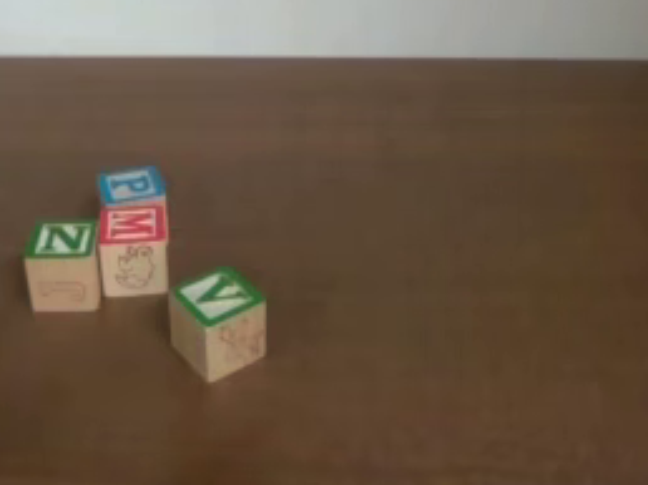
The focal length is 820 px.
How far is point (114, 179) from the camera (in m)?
0.419
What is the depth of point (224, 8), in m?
0.619
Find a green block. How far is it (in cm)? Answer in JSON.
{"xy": [66, 239], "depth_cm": 37.2}
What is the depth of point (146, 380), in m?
0.338
